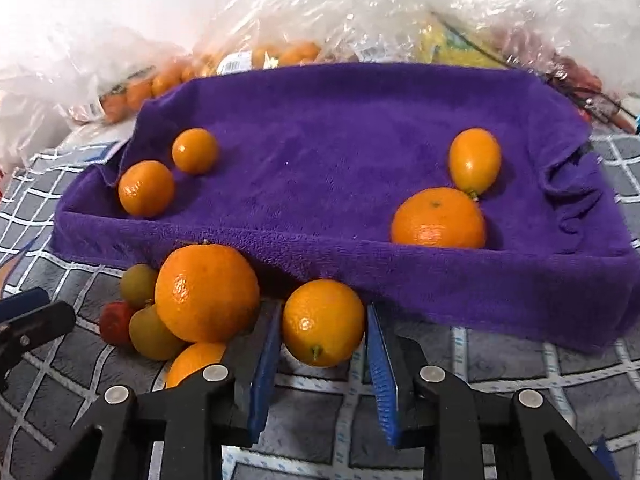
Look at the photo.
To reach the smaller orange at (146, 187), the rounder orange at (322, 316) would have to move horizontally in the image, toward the left.
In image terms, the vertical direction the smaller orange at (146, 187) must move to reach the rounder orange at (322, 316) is down.
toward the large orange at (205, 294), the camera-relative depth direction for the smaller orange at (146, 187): closer
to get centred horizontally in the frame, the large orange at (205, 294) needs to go right.
